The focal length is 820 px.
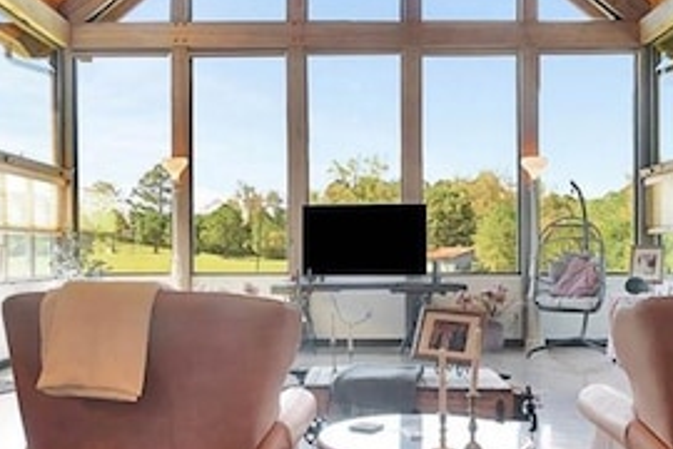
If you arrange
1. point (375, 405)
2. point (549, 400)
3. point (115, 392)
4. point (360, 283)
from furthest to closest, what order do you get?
point (360, 283) > point (549, 400) > point (375, 405) > point (115, 392)

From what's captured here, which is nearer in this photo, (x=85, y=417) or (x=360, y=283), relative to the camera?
(x=85, y=417)

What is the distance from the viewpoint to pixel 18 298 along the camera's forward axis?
2.31 m

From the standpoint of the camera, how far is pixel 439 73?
904cm

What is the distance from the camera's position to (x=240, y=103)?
9109 mm

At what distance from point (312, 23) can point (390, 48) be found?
881mm

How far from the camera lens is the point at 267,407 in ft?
7.64

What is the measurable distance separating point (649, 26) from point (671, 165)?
154 centimetres

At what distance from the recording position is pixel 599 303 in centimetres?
814

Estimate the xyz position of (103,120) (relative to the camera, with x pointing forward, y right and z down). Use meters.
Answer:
(9.18, -2.57, -1.14)

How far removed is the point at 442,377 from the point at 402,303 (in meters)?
6.16

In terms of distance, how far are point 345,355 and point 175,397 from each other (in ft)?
20.2

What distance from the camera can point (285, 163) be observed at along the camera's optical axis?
8986 millimetres

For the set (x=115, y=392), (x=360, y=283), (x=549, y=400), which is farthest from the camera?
(x=360, y=283)

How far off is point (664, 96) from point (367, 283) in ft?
12.5

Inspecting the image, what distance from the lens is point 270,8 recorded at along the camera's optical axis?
907cm

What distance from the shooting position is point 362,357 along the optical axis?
26.8ft

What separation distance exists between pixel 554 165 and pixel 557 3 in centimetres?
178

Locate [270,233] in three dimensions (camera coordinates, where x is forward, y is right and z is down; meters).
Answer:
(9.03, -0.72, 0.10)

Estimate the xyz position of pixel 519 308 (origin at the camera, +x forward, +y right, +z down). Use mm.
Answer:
(8763, 1967, 898)

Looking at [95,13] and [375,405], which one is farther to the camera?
[95,13]

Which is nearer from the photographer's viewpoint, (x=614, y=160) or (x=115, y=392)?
(x=115, y=392)

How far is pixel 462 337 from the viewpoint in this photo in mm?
2740
